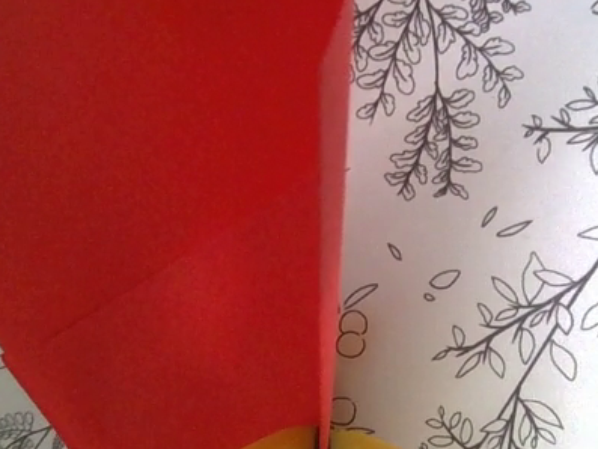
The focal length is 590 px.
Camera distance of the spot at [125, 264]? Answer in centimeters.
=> 9.7cm.
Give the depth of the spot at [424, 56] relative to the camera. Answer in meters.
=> 0.097m.
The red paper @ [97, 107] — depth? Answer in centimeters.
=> 9.6cm.
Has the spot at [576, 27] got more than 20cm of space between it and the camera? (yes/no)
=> No.
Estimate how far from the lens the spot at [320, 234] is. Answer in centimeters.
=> 9.1cm.
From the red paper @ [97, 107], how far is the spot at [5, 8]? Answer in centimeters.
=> 2.3cm.
